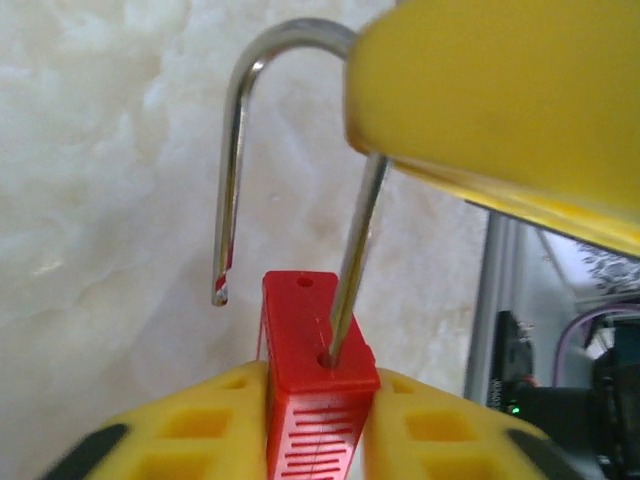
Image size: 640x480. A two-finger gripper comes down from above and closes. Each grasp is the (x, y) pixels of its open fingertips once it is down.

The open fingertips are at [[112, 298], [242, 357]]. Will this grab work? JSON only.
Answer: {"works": false, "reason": "slips"}

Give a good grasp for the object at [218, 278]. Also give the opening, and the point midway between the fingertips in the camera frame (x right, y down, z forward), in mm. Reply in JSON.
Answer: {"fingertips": [[190, 329], [209, 262]], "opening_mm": 26, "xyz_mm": [-41, 19, 143]}

